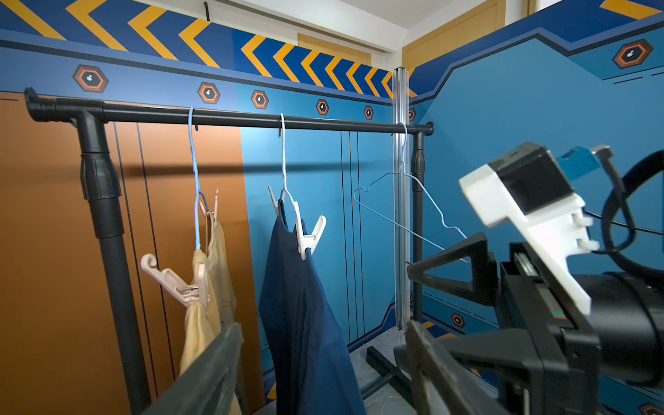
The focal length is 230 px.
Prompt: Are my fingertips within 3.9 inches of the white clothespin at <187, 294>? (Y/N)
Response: N

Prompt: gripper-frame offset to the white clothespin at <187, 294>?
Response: 4.9 inches left / 3.0 inches down / 3.6 inches forward

